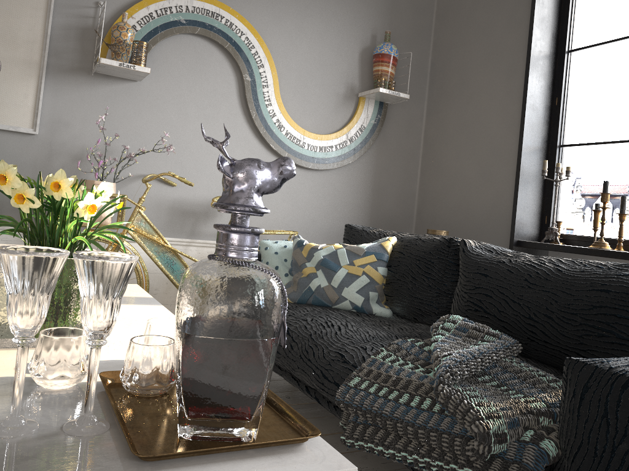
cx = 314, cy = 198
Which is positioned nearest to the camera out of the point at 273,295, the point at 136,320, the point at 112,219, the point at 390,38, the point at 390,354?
the point at 273,295

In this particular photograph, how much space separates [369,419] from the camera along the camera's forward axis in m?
1.44

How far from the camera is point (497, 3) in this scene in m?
3.61

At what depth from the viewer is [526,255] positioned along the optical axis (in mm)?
2002

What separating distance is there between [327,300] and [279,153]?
1.39 m

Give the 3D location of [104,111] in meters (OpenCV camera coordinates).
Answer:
(-1.18, -0.49, 3.06)

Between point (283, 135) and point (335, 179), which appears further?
point (335, 179)

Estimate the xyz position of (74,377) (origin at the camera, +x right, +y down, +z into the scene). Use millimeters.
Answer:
(-365, 273, 826)

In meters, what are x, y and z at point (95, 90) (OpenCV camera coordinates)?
(-1.22, -0.60, 3.03)

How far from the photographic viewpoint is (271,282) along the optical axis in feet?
2.35

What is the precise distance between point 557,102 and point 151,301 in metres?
2.78

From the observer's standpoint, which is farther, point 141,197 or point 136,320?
point 141,197

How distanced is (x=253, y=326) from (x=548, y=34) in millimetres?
3281

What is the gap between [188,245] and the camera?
329 centimetres

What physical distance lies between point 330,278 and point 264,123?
1.41 m

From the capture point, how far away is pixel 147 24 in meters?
3.12

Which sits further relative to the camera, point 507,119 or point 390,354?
point 507,119

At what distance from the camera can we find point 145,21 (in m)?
3.12

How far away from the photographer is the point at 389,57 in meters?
3.75

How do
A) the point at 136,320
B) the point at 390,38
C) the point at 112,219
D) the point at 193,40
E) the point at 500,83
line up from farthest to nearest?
the point at 390,38 > the point at 500,83 > the point at 193,40 > the point at 112,219 > the point at 136,320

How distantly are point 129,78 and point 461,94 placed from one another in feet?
7.26

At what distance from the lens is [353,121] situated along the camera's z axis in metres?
3.80

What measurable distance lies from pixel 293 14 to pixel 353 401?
2.77 metres
